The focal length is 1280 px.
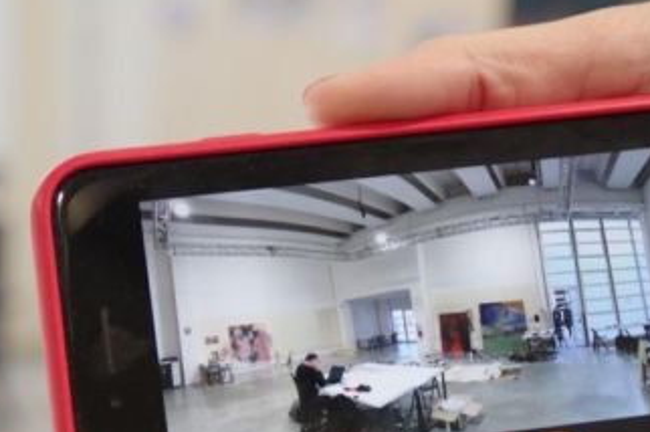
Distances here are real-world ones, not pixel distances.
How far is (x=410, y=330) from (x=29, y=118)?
358 cm

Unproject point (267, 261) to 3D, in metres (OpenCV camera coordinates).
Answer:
(-0.02, 0.02, 0.54)

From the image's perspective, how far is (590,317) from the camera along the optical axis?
0.54 meters

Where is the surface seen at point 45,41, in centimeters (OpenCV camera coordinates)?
(-84, -52, 398)

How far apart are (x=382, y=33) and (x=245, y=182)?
2405 mm

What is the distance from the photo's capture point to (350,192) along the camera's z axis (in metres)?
0.55

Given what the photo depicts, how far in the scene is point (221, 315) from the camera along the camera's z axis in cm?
54

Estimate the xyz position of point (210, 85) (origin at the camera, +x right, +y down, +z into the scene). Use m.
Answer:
(-0.27, -0.31, 3.14)

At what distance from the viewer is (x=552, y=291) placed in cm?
54

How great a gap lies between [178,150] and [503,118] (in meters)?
0.14

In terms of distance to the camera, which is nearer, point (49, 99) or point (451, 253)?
point (451, 253)

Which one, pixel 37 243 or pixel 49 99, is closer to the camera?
pixel 37 243

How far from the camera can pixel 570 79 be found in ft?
1.96

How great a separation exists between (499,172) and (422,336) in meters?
0.08

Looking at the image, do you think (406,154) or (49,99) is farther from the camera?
(49,99)

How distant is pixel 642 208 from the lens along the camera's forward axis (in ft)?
1.81

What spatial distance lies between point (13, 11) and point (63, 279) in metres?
3.62

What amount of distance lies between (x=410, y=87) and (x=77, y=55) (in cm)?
333

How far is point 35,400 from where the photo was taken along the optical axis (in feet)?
10.0

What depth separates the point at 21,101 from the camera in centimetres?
397

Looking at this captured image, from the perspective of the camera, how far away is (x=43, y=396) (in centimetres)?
301
